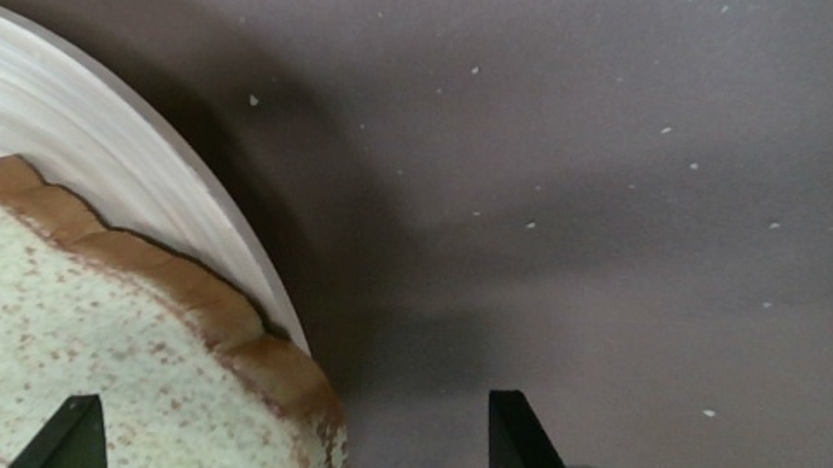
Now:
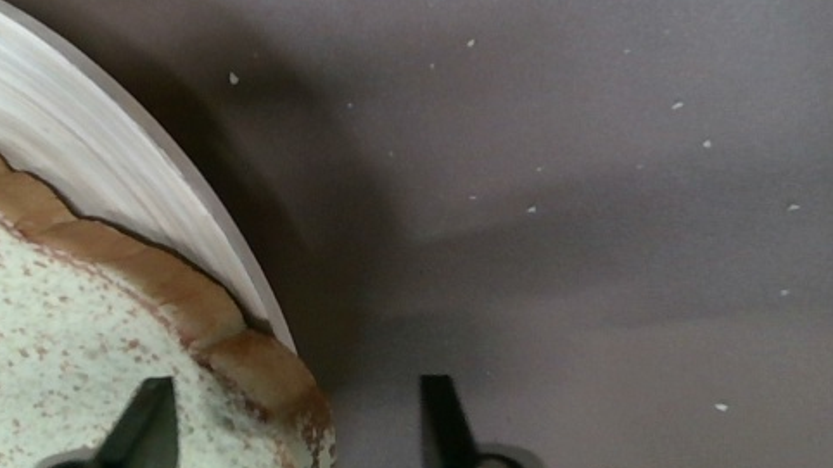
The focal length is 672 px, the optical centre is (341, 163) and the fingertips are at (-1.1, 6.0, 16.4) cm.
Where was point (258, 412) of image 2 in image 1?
[276, 410]
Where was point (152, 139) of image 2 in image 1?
[180, 155]
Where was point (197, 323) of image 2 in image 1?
[221, 328]
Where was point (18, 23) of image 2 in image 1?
[62, 50]
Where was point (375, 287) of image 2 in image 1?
[385, 293]
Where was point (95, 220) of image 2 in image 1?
[124, 231]
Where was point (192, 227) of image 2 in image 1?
[216, 238]
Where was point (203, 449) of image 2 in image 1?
[223, 445]
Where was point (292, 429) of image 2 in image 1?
[308, 426]
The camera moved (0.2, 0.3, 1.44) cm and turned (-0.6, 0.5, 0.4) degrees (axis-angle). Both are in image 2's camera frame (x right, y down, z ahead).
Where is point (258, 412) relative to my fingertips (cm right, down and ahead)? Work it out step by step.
Same point in image 1: (276, 410)
Lens distortion: small
Without the rotation = (276, 410) rotated by (0.6, -0.5, -0.4) degrees = (272, 403)
Parallax in x = 272 - 258 = 14 px
Pixels from centre = 272 - 341 = -69 px
Depth = (focal length * move right - pixels from centre * move ahead) / parallax = (672 * 0.2 - (-69) * 1.44) / 14 = (134.4 - (-99.36)) / 14 = 233.76 / 14 = 16.7 cm
Right of the camera = (x - centre x) * depth / focal length = (258 - 341) * 16.7 / 672 = -2.1 cm
Down from the camera = (y - centre y) * depth / focal length = (412 - 163) * 16.7 / 672 = 6.2 cm
From the fingertips = (right, down, depth) - fingertips = (-2.1, 6.2, 16.7) - (-1.1, 6.0, 16.4) = (-1.0, 0.2, 0.3) cm
If I closed now, would that point be between the fingertips? yes
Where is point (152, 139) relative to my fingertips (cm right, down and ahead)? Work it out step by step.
Same point in image 1: (180, 155)
Lens distortion: small
Without the rotation = (180, 155) rotated by (0.6, -0.5, -0.4) degrees = (174, 149)
Parallax in x = 174 - 152 = 22 px
Pixels from centre = 174 - 341 = -167 px
Depth = (focal length * move right - pixels from centre * move ahead) / parallax = (672 * 0.2 - (-167) * 1.44) / 22 = (134.4 - (-240.48)) / 22 = 374.88 / 22 = 17.0 cm
Right of the camera = (x - centre x) * depth / focal length = (152 - 341) * 17.0 / 672 = -4.8 cm
Down from the camera = (y - centre y) * depth / focal length = (139 - 163) * 17.0 / 672 = -0.6 cm
From the fingertips = (right, down, depth) - fingertips = (-4.8, -0.6, 17.0) - (-1.1, 6.0, 16.4) = (-3.7, -6.6, 0.6) cm
If I closed now, would that point be between the fingertips? no
